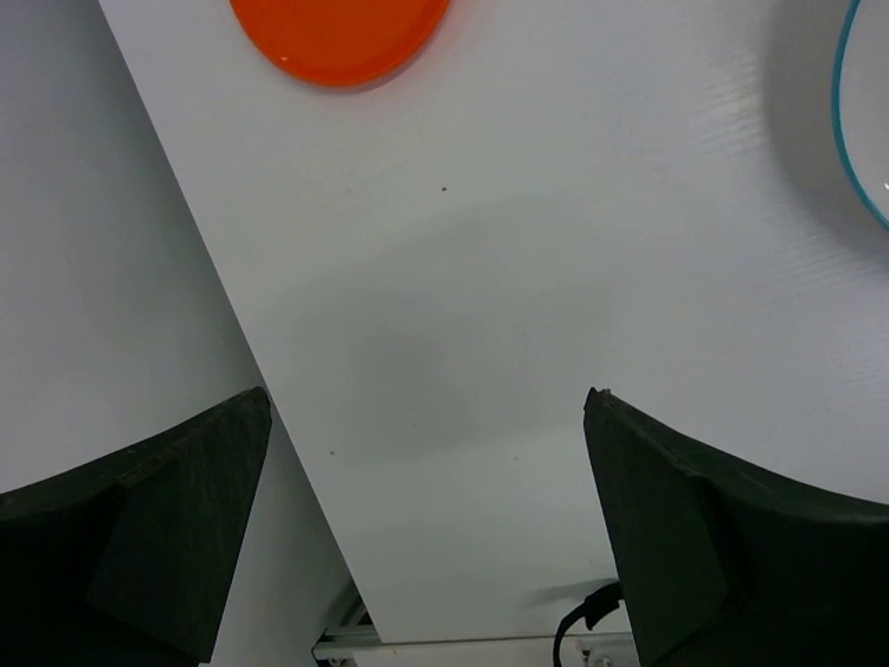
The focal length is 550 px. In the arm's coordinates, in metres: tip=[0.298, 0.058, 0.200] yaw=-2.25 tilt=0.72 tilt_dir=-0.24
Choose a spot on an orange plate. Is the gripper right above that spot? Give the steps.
Orange plate: at (331, 42)
Spot straight below the gripper: (550, 293)
Offset right in the image ≈ -0.128 m
Offset up in the image ≈ 0.145 m
Image right, in the arm's axes = (cos(yaw), sin(yaw)) = (cos(-2.25), sin(-2.25)) = (-0.628, -0.778)
Image up, in the arm's axes = (-sin(yaw), cos(yaw)) = (0.778, -0.628)
Move = offset right × image right + offset up × image up = -0.128 × (-0.628, -0.778) + 0.145 × (0.778, -0.628) = (0.193, 0.009) m
New position = tip + move = (0.298, 0.058) + (0.193, 0.009) = (0.491, 0.067) m
Distance to move = √(0.193² + 0.009²) = 0.193 m
Lined up (within 0.02 m)? 0.193 ≥ 0.02, so no
